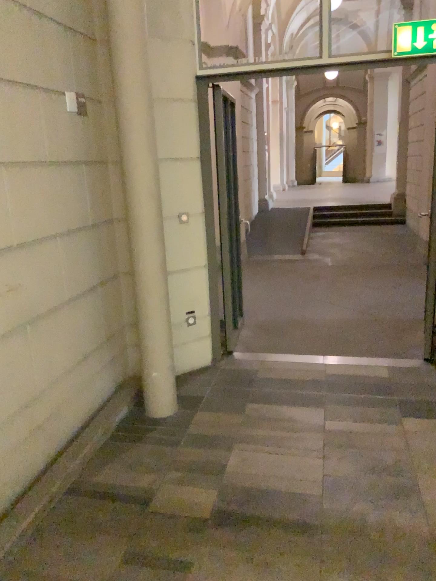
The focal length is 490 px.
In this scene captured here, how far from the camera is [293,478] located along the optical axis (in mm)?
2455

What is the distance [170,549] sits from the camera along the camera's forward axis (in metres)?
2.04

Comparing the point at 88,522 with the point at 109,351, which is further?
the point at 109,351

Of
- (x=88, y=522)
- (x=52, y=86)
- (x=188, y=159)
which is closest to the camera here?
(x=88, y=522)

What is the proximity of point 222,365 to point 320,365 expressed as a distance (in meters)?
0.77

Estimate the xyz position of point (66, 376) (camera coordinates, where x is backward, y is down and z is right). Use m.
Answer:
(-2.86, 0.55, -0.89)

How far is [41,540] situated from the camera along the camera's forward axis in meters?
2.12

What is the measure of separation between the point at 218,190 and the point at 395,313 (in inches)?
88.3

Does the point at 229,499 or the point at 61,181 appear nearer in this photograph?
the point at 229,499

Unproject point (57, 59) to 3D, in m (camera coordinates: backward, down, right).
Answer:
(-2.74, -1.27, -0.90)

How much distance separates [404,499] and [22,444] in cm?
188

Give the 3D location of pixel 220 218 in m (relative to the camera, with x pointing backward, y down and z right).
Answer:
(-3.85, -0.53, 0.03)

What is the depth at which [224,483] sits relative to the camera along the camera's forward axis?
2.44 meters

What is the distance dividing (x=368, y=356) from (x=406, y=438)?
46.7 inches

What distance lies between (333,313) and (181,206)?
217 cm

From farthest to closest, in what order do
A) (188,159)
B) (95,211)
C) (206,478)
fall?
(188,159), (95,211), (206,478)

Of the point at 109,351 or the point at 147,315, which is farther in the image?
the point at 109,351

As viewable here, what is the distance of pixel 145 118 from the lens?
2.83 m

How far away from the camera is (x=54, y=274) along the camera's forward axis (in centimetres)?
271

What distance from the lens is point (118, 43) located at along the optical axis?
8.61ft

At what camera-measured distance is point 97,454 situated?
2717 mm

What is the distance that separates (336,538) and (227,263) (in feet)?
7.61

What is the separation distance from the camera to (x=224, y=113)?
391 cm
